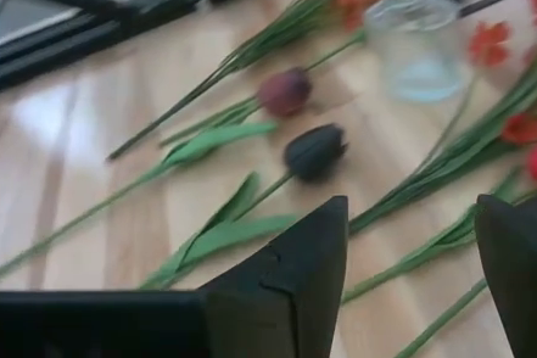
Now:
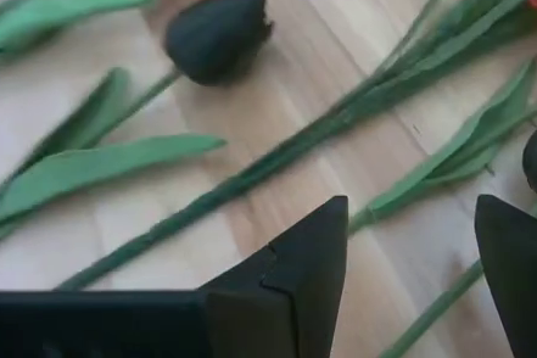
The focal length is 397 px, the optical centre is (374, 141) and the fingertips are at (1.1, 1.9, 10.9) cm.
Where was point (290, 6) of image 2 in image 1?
[357, 131]
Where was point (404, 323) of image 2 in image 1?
[418, 334]
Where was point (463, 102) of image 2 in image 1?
[466, 196]
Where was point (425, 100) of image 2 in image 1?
[441, 195]
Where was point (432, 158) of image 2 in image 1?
[443, 231]
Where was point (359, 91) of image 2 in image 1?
[400, 188]
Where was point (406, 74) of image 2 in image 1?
[429, 178]
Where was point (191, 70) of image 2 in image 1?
[299, 174]
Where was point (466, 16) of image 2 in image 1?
[468, 142]
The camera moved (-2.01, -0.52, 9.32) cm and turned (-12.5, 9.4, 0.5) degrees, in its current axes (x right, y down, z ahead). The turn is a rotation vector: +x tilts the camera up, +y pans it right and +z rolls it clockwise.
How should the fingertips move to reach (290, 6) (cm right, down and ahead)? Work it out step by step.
Same point in image 1: (357, 131)
Lens distortion: small
Without the rotation = (357, 131) rotated by (12.5, -9.4, -0.5) degrees = (288, 42)
Parallax in y = 42 - 6 = 36 px
Pixels from centre = 42 - 141 = -99 px
Depth = (focal length * move down - pixels from centre * move ahead) / parallax = (397 * (-0.52) - (-99) * 9.32) / 36 = (-206.44 - (-922.68)) / 36 = 716.24 / 36 = 19.9 cm
Right of the camera = (x - centre x) * depth / focal length = (290 - 374) * 19.9 / 397 = -4.2 cm
Down from the camera = (y - centre y) * depth / focal length = (6 - 141) * 19.9 / 397 = -6.8 cm
From the fingertips = (right, down, depth) - fingertips = (-4.2, -6.8, 19.9) - (1.1, 1.9, 10.9) = (-5.3, -8.7, 9.0) cm
Between the fingers? no
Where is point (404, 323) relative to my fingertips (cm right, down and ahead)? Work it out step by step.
Same point in image 1: (418, 334)
Lens distortion: small
Without the rotation = (418, 334) rotated by (12.5, -9.4, -0.5) degrees = (353, 235)
Parallax in y = 235 - 323 = -88 px
Pixels from centre = 235 - 141 = 94 px
Depth = (focal length * move down - pixels from centre * move ahead) / parallax = (397 * (-0.52) - 94 * 9.32) / (-88) = (-206.44 - 876.08) / (-88) = -1082.52 / (-88) = 12.3 cm
Right of the camera = (x - centre x) * depth / focal length = (404 - 374) * 12.3 / 397 = 0.9 cm
Down from the camera = (y - centre y) * depth / focal length = (323 - 141) * 12.3 / 397 = 5.6 cm
From the fingertips = (right, down, depth) - fingertips = (0.9, 5.6, 12.3) - (1.1, 1.9, 10.9) = (-0.2, 3.7, 1.4) cm
Between the fingers? no
